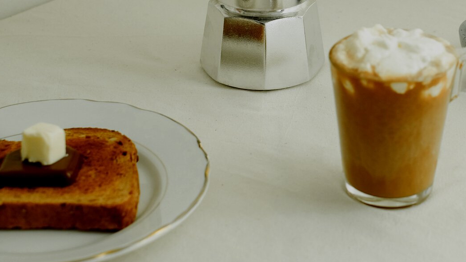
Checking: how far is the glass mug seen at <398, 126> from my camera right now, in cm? 68 cm
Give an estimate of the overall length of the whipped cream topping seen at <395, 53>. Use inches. 3 in
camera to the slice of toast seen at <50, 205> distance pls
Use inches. 26 in
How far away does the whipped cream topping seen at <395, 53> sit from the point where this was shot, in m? 0.67 m
